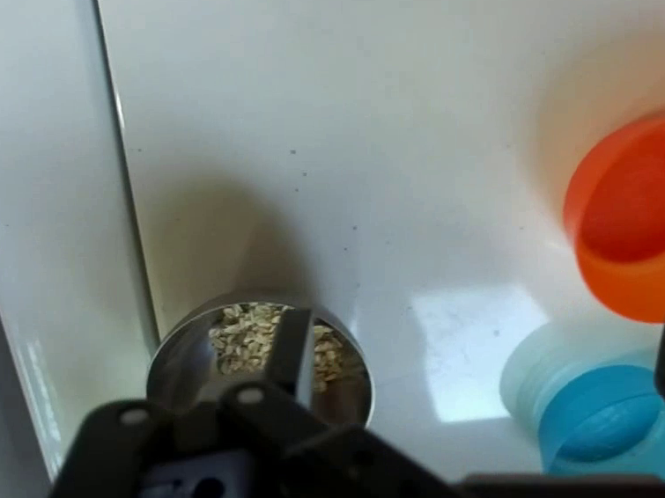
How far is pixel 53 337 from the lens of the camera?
397mm

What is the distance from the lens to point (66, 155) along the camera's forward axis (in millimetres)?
355

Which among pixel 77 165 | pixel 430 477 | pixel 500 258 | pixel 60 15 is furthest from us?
pixel 500 258

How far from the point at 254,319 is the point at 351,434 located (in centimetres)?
28.2

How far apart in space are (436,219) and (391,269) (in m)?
0.04

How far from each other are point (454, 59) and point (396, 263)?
0.400 ft

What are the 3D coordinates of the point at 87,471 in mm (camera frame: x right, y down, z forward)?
(-36, 33, 96)

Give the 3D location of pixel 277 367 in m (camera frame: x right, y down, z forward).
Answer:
(-0.011, 0.024, 0.129)

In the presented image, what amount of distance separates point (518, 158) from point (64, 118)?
0.813 feet

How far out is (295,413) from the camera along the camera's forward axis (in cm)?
11.1

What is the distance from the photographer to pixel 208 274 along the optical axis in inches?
15.21

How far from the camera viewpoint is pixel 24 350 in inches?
15.70

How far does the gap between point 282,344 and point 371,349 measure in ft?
0.92

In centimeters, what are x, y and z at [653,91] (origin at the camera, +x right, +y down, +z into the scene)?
(18.1, -8.9, 35.8)

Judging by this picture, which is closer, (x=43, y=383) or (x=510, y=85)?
(x=510, y=85)

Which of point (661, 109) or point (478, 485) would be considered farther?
point (661, 109)

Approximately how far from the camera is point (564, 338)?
422 mm

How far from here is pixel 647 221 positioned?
385 millimetres

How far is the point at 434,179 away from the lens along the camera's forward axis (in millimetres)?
370

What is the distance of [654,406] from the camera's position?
43.1cm

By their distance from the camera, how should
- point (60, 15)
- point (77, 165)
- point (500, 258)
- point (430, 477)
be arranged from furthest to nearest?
1. point (500, 258)
2. point (77, 165)
3. point (60, 15)
4. point (430, 477)

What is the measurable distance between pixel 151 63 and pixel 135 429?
0.889 feet

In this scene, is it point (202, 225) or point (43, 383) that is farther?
point (43, 383)
